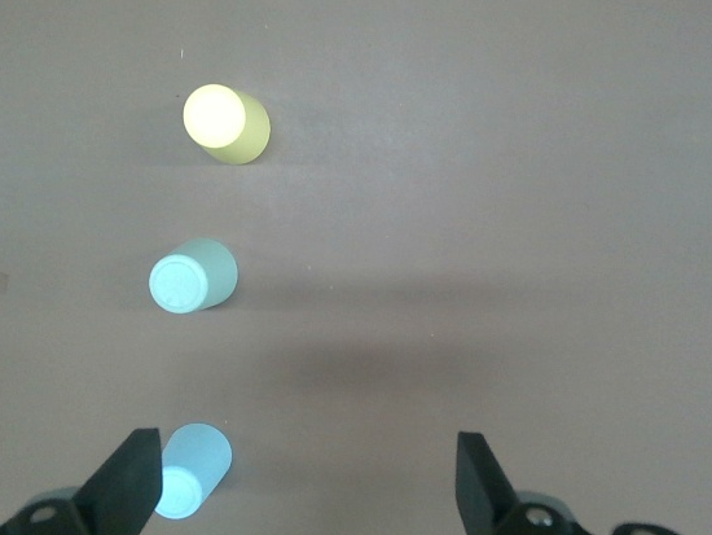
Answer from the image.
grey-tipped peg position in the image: not found
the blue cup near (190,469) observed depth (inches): 19.8
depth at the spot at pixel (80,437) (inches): 22.7
